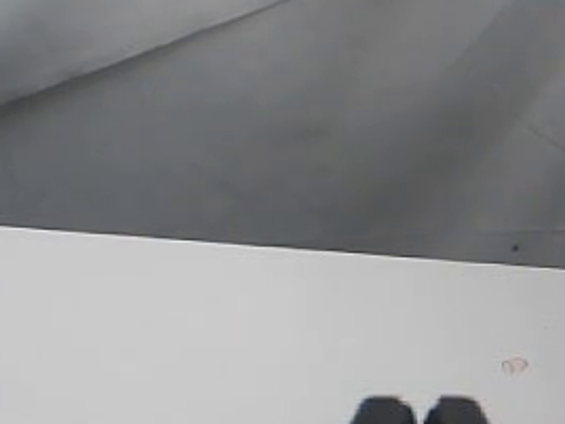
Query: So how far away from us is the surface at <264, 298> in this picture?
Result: Around 0.584 m.
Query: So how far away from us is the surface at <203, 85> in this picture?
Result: Around 0.857 m.
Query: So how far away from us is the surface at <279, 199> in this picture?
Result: Around 0.883 m.
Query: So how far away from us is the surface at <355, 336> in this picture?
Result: Around 0.547 m.
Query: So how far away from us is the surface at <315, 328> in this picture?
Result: Around 0.556 m.
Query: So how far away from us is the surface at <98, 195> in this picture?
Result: Around 0.905 m.
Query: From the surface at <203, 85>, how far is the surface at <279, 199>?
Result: I'd say 0.113 m.
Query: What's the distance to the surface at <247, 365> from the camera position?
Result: It's 0.521 m away.
